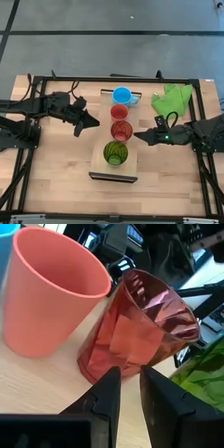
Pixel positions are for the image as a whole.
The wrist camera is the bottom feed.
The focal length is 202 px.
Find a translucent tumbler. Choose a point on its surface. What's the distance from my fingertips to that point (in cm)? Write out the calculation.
Where the fingertips would meet: at (127, 373), depth ≈ 11.0 cm
Translucent tumbler: at (138, 324), depth ≈ 16.0 cm
Forward = object depth - fingertip depth = 16.0 - 11.0 = 5.0 cm
Right of the fingertips ≈ 1.3 cm
Down from the fingertips ≈ -3.0 cm
Straight-line distance = √(forward² + right² + down²) = √(5.0² + 1.3² + (-3.0)²) = 6.0 cm
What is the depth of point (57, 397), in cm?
19.8
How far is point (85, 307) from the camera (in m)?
0.15
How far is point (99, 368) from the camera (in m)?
0.21
